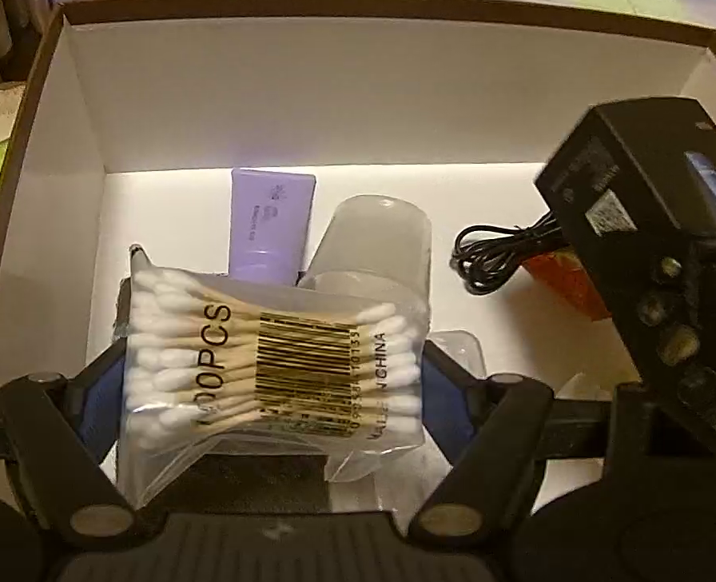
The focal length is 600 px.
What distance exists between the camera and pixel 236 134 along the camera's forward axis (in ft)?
0.943

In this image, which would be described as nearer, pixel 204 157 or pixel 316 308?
pixel 316 308

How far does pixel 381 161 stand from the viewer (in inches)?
12.79

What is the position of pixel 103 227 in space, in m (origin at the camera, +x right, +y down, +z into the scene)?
(-0.130, -0.031, 0.285)

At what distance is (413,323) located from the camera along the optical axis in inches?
5.76

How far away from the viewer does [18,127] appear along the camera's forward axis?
173 millimetres

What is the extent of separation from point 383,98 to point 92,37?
0.140 metres

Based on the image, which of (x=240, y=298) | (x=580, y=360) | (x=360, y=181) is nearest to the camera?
(x=240, y=298)

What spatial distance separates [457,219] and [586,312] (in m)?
0.087

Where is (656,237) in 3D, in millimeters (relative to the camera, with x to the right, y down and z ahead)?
(87, -13, 157)

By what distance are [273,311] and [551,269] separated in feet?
0.647

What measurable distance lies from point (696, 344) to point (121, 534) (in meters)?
0.143

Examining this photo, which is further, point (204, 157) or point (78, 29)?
point (204, 157)

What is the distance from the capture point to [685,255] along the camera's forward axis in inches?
5.71

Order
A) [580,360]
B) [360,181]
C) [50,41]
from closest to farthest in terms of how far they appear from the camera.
1. [50,41]
2. [580,360]
3. [360,181]

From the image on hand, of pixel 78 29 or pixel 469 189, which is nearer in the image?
pixel 78 29

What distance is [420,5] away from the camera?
233 mm

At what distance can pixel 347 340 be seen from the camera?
138 mm

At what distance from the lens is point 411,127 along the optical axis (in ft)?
0.991

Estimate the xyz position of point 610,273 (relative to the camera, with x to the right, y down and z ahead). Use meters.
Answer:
(0.078, -0.003, 0.172)

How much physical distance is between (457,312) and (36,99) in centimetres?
21.4

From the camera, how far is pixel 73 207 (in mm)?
237
